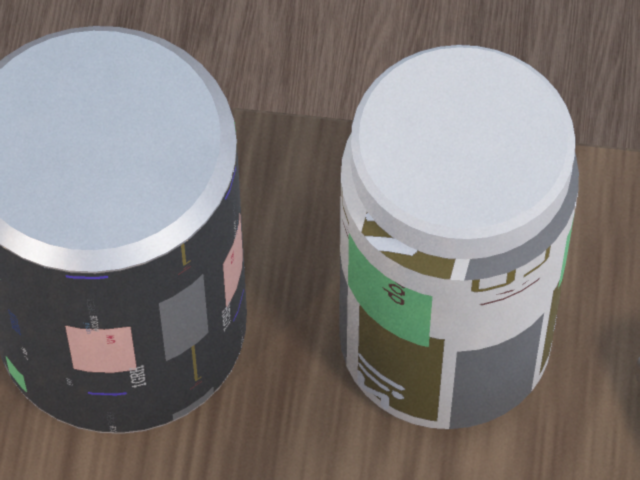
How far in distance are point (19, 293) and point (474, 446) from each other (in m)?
0.15

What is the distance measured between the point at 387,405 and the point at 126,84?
13.1cm

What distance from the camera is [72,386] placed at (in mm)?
741

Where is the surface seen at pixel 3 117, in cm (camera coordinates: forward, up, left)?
(69.3, 3.2, 8.3)

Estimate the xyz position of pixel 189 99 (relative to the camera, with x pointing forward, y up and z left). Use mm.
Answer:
(695, 37, 34)

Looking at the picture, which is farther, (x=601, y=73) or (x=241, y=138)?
(x=601, y=73)

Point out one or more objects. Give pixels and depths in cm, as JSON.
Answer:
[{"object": "can", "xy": [117, 229], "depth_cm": 67.7}]

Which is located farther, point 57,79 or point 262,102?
point 262,102

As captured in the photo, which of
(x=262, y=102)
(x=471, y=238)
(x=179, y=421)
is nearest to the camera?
(x=471, y=238)

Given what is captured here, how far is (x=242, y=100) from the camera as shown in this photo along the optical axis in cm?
159.2

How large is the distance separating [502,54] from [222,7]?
0.94 m

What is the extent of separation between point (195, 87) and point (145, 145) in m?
0.02

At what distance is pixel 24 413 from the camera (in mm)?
774

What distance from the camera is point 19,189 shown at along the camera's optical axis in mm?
683

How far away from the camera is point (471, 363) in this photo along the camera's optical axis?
727mm

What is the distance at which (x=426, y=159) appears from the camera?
0.68 meters

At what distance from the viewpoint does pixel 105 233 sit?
67.7 cm

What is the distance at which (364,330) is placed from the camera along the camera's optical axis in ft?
2.41
